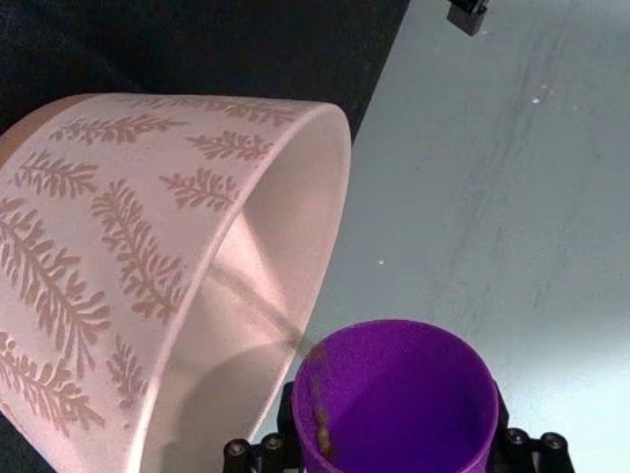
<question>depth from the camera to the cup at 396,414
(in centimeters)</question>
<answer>16.7 cm</answer>
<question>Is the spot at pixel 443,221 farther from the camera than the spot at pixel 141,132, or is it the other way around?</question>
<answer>The spot at pixel 443,221</answer>
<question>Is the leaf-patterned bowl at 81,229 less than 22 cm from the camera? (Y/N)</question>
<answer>Y</answer>
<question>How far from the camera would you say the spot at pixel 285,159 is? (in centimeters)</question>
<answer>19.4 cm</answer>
